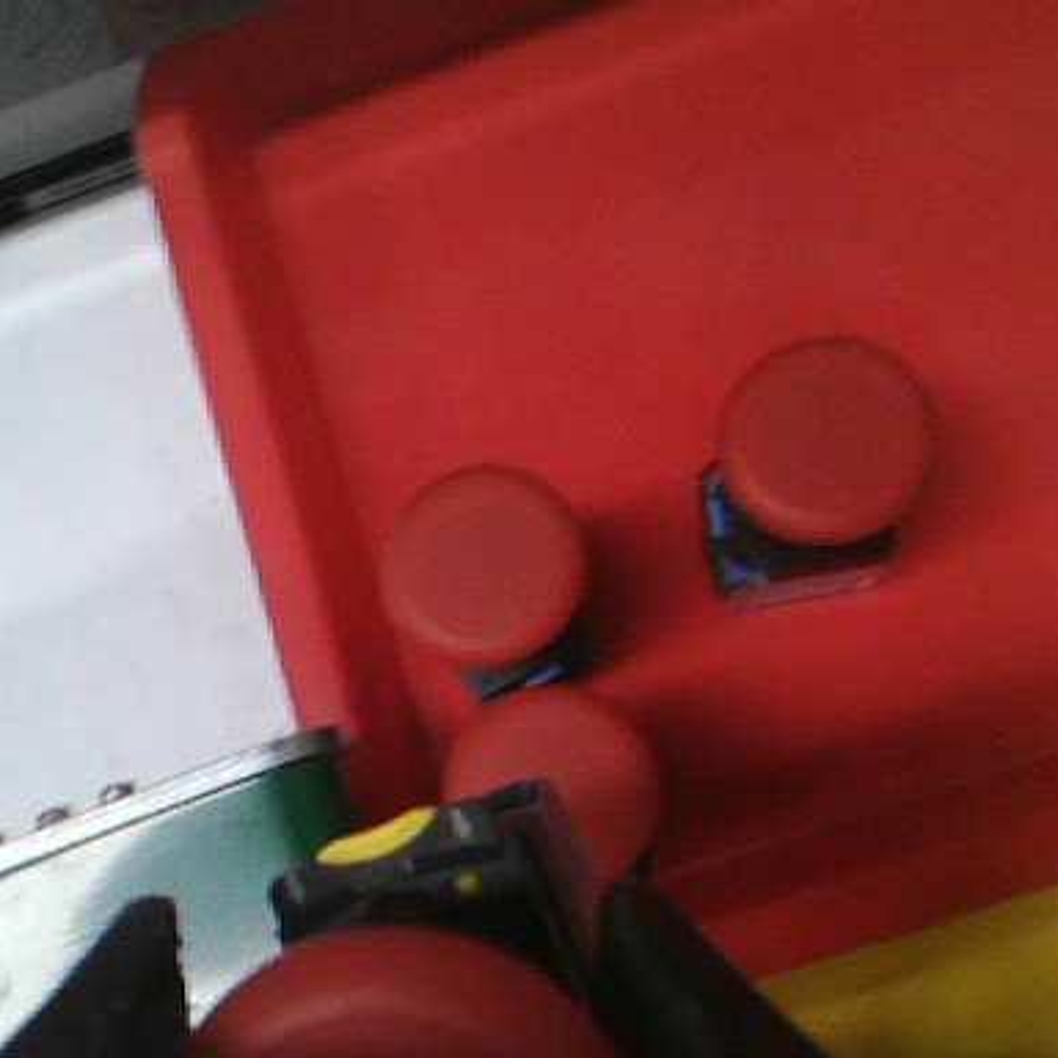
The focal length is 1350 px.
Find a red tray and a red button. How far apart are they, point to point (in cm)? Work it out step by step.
Red tray: pixel (513, 232), depth ≈ 34.3 cm
Red button: pixel (825, 433), depth ≈ 24.4 cm
Difference across the image ≈ 8.0 cm
Depth difference = 34.3 − 24.4 = 9.9 cm
Total distance = √(difference across the image² + depth difference²) = √(8.0² + 9.9²) = 12.7 cm
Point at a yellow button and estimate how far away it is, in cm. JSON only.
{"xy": [398, 833], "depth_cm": 12.2}
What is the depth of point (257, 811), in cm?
25.4
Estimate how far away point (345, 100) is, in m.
0.352
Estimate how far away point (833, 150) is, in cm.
33.3
